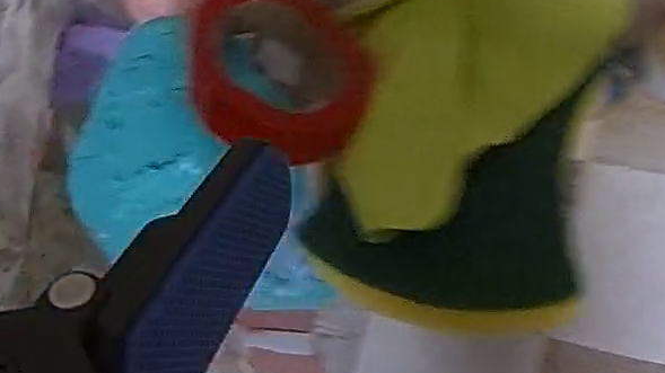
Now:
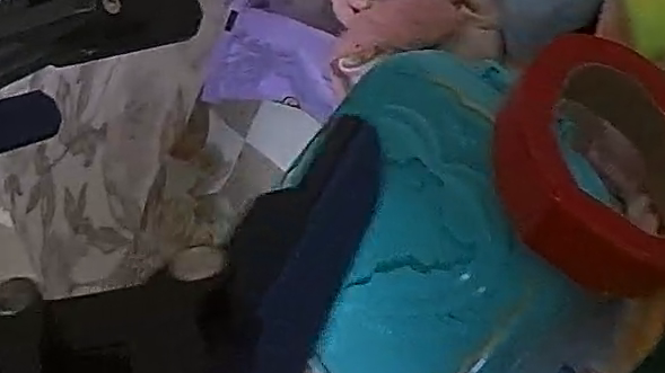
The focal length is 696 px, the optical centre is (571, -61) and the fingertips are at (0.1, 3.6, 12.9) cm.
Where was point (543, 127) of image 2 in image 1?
[212, 47]
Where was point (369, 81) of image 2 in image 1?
[129, 47]
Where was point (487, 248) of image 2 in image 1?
[196, 146]
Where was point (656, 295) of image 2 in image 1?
[319, 167]
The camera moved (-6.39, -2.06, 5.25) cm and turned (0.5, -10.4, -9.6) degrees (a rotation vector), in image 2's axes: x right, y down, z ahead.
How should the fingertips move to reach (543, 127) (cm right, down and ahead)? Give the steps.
In image 1: (212, 47)
Lens distortion: too large to triangulate
Estimated depth ≈ 13.0 cm
Right of the camera = (x - centre x) · depth / focal length = (543 - 571) · 13.0 / 696 = -0.5 cm
Down from the camera = (y - centre y) · depth / focal length = (127 - (-61)) · 13.0 / 696 = 3.5 cm
From the fingertips = (right, down, depth) - fingertips = (-0.5, 3.5, 13.0) - (0.1, 3.6, 12.9) = (-0.6, -0.1, 0.1) cm
Between the fingers? yes
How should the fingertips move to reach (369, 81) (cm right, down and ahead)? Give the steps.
In image 1: (129, 47)
Lens distortion: significant, but it mostly cancels in the depth
Without the rotation = (129, 47) rotated by (-0.5, 10.4, 9.6) degrees = (278, -15)
Shift in y = -15 - 81 = -96 px
Pixels from centre = -15 - (-61) = 46 px
Depth = (focal length · move down - pixels from centre · move ahead) / shift = (696 · (-2.06) - 46 · 5.25) / (-96) = (-1433.76 - 241.5) / (-96) = -1675.26 / (-96) = 17.5 cm
Right of the camera ≈ -5.3 cm
Down from the camera ≈ 3.7 cm
From the fingertips = (right, down, depth) - fingertips = (-5.3, 3.7, 17.5) - (0.1, 3.6, 12.9) = (-5.4, 0.1, 4.6) cm
Between the fingers? no
